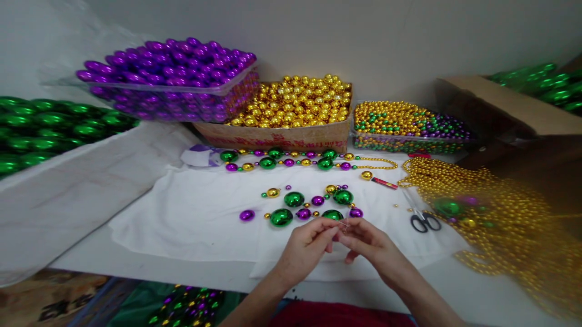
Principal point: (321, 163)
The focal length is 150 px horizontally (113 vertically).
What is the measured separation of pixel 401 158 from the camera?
0.56 meters

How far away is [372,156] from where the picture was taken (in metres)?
0.57

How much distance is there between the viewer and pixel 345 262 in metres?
0.24

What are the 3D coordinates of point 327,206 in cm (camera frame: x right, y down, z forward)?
(1.8, 16.4, 41.9)

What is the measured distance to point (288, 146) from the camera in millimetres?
542

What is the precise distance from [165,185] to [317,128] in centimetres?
54.9

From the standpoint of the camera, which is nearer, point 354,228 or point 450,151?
point 354,228

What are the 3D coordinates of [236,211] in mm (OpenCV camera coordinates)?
(-241, 181, 413)

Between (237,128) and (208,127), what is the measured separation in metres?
0.11

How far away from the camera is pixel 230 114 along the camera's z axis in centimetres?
41.1

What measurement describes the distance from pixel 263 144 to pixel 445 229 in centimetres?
64.8

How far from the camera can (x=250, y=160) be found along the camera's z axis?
57.9 centimetres

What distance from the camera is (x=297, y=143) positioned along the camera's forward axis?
0.51 meters

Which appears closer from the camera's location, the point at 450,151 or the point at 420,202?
the point at 420,202

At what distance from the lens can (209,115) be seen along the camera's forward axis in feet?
1.34

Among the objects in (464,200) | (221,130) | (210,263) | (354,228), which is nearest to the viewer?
(354,228)

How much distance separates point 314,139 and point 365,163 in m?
0.22

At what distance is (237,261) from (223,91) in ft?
1.68

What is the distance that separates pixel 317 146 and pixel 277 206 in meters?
0.29

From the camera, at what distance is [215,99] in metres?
0.38

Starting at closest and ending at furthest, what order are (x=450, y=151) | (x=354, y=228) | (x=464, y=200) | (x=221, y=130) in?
(x=354, y=228)
(x=464, y=200)
(x=221, y=130)
(x=450, y=151)

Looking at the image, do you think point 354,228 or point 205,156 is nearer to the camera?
point 354,228

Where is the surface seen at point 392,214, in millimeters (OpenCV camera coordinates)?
(192, 184, 396)
